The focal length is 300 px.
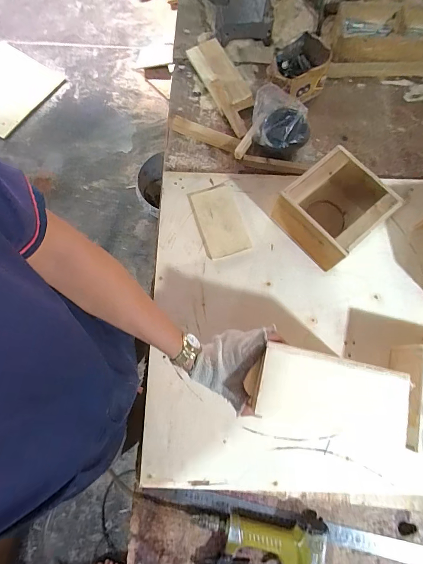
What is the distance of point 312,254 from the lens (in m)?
0.624

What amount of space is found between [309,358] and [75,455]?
0.333 m

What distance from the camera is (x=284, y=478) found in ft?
1.757

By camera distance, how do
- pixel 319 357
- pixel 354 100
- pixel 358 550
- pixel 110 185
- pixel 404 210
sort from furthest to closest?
1. pixel 110 185
2. pixel 354 100
3. pixel 404 210
4. pixel 358 550
5. pixel 319 357

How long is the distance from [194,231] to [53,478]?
475 millimetres

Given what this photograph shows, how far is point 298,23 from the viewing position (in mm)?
787

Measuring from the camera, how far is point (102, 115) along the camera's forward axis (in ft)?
5.308

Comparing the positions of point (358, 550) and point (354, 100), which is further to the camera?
point (354, 100)

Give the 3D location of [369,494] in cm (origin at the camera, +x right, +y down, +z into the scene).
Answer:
(28.0, 37.6, 53.1)

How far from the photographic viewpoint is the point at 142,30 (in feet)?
5.555

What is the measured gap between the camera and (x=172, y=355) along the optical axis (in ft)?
1.512

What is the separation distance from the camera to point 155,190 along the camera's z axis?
51.28 inches

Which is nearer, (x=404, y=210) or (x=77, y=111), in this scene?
(x=404, y=210)

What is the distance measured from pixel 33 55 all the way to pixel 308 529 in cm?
236.9

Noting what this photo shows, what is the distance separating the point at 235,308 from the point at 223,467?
0.956 feet

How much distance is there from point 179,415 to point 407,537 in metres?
0.462

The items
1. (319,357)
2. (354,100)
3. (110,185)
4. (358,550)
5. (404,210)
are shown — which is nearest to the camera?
(319,357)

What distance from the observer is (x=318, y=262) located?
0.622m

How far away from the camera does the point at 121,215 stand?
151.4 centimetres

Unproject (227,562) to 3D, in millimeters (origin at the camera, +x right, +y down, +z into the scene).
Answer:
(28, 481, 514)

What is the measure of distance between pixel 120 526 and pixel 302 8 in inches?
71.34

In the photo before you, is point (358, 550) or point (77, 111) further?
point (77, 111)

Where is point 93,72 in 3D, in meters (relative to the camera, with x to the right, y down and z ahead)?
(-0.658, -1.170, 1.670)
